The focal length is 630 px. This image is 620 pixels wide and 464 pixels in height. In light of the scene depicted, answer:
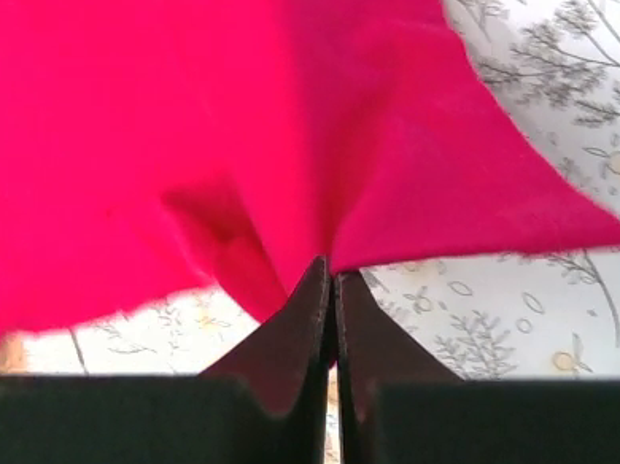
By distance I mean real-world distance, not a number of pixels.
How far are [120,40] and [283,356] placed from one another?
0.261 meters

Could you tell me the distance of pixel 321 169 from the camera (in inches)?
8.44

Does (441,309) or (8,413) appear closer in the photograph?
(8,413)

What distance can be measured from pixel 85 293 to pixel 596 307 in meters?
0.265

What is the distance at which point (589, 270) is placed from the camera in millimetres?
259

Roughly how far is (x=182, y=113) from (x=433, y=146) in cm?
14.1

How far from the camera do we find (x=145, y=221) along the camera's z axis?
0.325 metres

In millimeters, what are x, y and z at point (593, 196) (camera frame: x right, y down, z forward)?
(117, -15, 251)

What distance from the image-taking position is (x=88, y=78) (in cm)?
31.8

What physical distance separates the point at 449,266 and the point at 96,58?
202 millimetres

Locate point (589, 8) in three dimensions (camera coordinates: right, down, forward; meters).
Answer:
(0.110, -0.088, 0.236)

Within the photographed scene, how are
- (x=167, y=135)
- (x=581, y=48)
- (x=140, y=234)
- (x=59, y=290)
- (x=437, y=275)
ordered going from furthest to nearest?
(x=59, y=290) > (x=140, y=234) > (x=167, y=135) > (x=437, y=275) > (x=581, y=48)

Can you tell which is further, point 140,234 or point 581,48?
point 140,234

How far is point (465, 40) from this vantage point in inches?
10.08

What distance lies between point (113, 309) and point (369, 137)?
207 millimetres

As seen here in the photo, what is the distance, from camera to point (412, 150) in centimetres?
20.7

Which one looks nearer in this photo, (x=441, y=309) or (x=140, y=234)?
(x=441, y=309)

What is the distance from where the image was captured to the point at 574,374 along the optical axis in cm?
27.1

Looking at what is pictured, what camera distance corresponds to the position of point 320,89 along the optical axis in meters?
0.215

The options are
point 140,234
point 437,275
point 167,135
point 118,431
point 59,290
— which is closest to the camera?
point 118,431

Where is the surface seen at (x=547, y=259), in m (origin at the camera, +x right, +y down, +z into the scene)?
(0.102, 0.012, 0.264)

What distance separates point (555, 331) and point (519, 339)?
0.053ft

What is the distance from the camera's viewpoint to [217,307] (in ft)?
1.094
